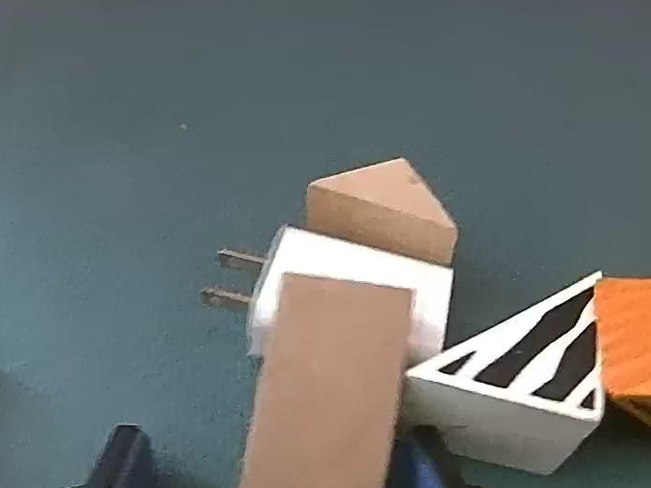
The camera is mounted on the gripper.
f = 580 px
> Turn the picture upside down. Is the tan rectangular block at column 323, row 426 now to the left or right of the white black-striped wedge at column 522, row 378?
right
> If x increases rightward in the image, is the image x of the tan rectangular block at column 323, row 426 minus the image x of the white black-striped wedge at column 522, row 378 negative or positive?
negative
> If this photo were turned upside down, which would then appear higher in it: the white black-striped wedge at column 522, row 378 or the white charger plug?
the white black-striped wedge
